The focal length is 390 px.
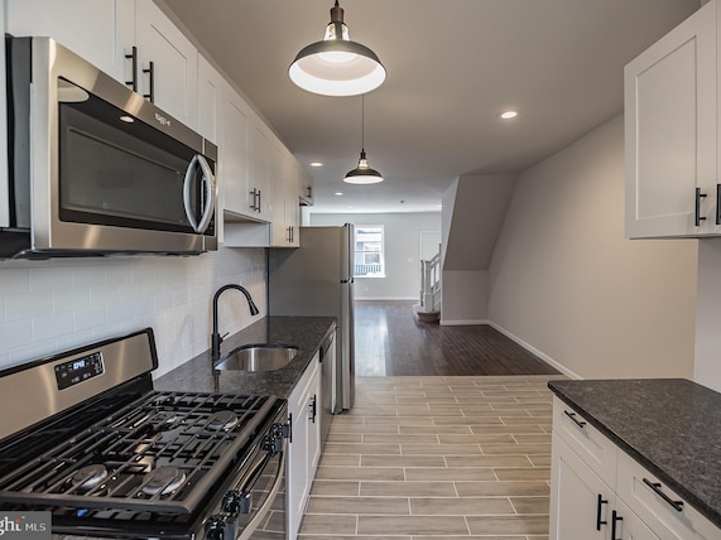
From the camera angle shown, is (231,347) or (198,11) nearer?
(198,11)

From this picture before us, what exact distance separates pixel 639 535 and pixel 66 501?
149 cm

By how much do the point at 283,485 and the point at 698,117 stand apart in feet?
6.65

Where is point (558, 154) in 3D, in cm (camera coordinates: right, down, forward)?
(245, -143, 475)

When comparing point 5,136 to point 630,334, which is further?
point 630,334

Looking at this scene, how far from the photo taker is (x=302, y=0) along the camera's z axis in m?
1.91

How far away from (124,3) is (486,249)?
6.89 m

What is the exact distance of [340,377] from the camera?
353 centimetres

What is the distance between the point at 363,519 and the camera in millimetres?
2156

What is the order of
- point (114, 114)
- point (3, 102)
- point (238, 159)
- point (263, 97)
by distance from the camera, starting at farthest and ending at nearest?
point (263, 97), point (238, 159), point (114, 114), point (3, 102)

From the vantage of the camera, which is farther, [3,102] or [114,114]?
[114,114]

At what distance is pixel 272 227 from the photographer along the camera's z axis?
260cm

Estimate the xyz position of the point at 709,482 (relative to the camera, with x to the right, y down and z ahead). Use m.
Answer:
(0.90, 0.55, 0.98)

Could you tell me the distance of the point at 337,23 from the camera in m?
1.38

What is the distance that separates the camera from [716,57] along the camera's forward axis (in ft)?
3.99

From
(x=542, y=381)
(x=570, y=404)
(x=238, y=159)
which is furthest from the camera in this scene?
(x=542, y=381)

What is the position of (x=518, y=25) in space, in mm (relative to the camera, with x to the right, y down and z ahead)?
(875, -1352, 2133)

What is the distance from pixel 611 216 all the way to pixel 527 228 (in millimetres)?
2117

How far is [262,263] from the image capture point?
3.45 meters

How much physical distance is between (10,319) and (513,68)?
2955 millimetres

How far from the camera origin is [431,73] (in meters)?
2.71

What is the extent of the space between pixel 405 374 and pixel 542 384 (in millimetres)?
1530

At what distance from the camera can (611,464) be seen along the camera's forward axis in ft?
4.10
